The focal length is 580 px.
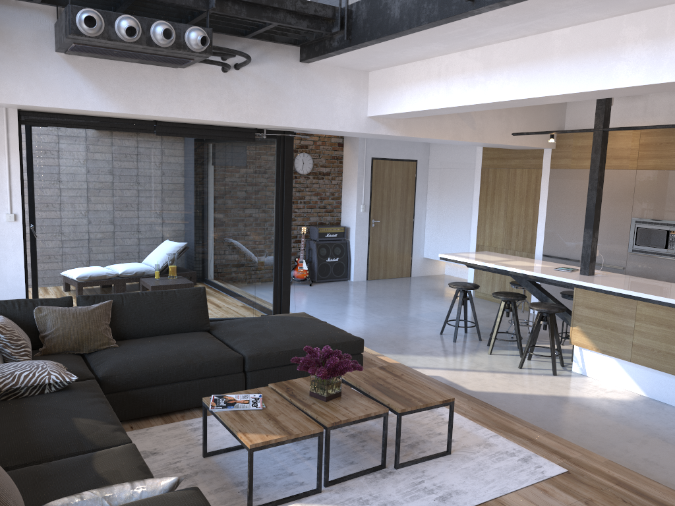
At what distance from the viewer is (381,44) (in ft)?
15.5

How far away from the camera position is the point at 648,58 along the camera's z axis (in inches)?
140

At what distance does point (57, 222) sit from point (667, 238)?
21.3ft

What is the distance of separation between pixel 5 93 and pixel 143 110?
1.00 m

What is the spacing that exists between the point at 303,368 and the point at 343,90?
3512 mm

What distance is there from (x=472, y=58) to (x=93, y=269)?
4.13m

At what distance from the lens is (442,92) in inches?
201

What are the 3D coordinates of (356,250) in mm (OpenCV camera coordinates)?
(323, -205, 10040)

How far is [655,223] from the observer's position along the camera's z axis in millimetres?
6614

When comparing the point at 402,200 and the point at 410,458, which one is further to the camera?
the point at 402,200

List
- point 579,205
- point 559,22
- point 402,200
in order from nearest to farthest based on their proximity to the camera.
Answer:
point 559,22, point 579,205, point 402,200

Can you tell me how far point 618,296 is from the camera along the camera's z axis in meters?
5.15

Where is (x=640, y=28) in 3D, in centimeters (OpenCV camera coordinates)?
(186, -144, 359)

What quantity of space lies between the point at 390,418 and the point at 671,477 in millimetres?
1786

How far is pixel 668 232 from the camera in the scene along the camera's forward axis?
6.50m

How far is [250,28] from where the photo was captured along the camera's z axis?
5.05 m

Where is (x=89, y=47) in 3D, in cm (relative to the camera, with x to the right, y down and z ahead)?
(-180, -155, 423)

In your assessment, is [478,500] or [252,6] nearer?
[478,500]

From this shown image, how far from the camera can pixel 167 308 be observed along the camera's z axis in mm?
4448

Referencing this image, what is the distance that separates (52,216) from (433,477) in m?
4.49

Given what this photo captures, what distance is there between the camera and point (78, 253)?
5841 mm

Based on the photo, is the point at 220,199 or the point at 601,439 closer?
the point at 601,439

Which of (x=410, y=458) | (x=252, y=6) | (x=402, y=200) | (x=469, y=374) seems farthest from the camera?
(x=402, y=200)
